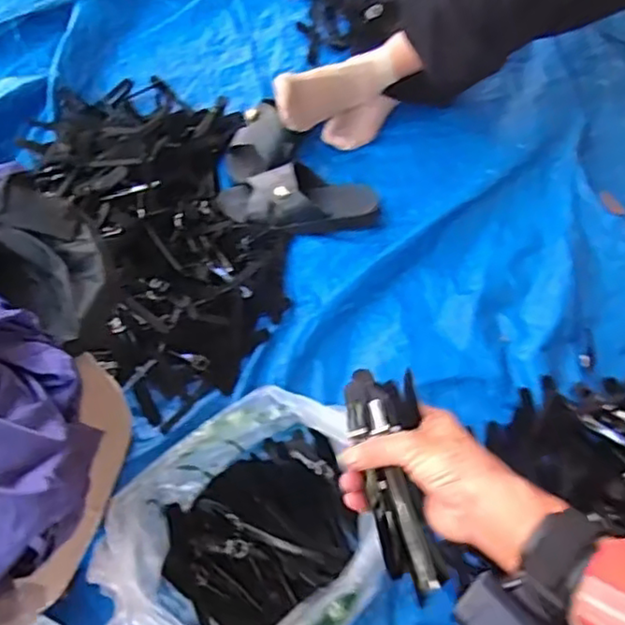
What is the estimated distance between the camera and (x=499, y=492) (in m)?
0.385

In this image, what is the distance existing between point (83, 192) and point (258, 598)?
55.1 centimetres

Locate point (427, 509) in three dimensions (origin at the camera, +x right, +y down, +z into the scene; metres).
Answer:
(0.077, 0.132, 0.427)

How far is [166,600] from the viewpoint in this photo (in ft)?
2.252

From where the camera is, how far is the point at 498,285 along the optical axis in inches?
34.23

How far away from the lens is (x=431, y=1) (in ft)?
2.846

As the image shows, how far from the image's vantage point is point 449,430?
42.8cm

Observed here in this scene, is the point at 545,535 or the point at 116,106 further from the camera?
the point at 116,106

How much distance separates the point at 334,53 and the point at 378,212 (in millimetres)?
343

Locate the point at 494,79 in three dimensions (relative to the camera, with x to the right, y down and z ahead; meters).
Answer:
(0.303, -0.389, 1.060)

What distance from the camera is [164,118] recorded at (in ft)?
3.033

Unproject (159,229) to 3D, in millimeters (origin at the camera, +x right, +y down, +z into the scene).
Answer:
(-204, -110, 848)

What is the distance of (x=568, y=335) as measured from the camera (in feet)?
2.683

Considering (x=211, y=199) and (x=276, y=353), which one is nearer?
(x=276, y=353)

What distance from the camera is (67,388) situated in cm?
48.8

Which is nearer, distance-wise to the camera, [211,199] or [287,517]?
[287,517]

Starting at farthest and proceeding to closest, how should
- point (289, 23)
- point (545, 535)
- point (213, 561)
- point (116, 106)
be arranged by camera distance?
point (289, 23) → point (116, 106) → point (213, 561) → point (545, 535)

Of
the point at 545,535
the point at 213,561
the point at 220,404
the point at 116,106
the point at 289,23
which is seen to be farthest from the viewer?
the point at 289,23

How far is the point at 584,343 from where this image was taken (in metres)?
0.831

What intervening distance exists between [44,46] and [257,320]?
2.164 ft

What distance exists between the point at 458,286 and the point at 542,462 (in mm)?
251

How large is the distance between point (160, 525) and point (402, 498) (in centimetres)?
34.5

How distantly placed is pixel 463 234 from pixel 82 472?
2.050 feet
